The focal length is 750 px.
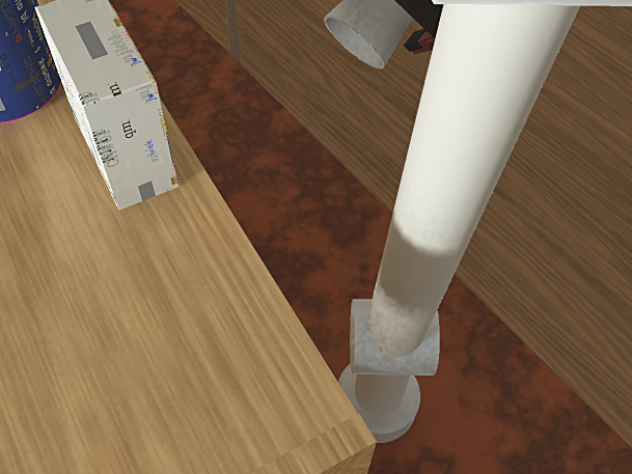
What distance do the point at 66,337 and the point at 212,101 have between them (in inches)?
25.40

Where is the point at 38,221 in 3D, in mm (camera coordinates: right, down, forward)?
(-145, -8, 386)

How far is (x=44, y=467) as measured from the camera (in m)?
0.316

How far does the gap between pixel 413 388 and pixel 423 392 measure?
1.56 inches

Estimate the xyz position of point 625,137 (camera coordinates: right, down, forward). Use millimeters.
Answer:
(814, -262, 1995)

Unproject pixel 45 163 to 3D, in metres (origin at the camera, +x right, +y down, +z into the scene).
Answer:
(-0.149, -0.041, 0.407)

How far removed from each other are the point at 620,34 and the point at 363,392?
6.243 ft

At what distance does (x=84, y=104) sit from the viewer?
1.066 ft

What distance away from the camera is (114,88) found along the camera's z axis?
0.330m

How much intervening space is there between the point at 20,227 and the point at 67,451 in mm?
126

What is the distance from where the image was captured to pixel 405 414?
697 mm

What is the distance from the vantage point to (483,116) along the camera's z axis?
0.984 ft

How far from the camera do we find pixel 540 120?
79.55 inches

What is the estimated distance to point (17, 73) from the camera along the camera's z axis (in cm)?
39.7

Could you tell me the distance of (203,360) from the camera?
346 millimetres

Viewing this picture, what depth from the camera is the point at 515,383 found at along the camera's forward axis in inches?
29.68
